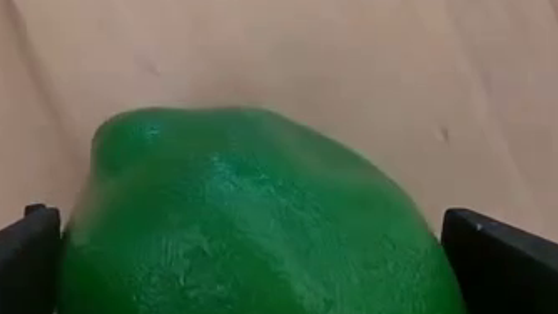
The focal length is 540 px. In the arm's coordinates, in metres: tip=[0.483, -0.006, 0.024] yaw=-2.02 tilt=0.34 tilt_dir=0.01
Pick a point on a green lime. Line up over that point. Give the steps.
Green lime: at (264, 273)
Where the gripper would land: (263, 229)
Gap right in the image ≈ 0.002 m
Gap up in the image ≈ 0.001 m
Image right, in the arm's axes = (cos(yaw), sin(yaw)) = (cos(-2.02), sin(-2.02)) = (-0.434, -0.901)
Image up, in the arm's axes = (-sin(yaw), cos(yaw)) = (0.901, -0.434)
Move = gap right · image right + gap up · image up = 0.002 · (-0.434, -0.901) + 0.001 · (0.901, -0.434) = (0.000, -0.002) m
New position = tip + move = (0.483, -0.006) + (0.000, -0.002) = (0.483, -0.008) m
Length of the move = √(0.000² + (-0.002)²) = 0.002 m
Lined up before moving (within 0.02 m)? 0.002 < 0.02, so yes
